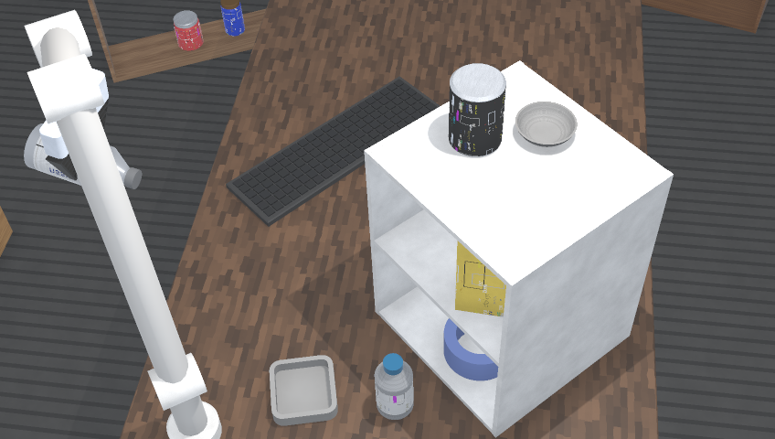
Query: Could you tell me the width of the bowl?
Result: ~0.08 m
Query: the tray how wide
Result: ~0.10 m
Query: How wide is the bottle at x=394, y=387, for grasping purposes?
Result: ~0.05 m
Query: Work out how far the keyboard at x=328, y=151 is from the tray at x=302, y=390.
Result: ~0.51 m
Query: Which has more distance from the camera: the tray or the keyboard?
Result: the keyboard
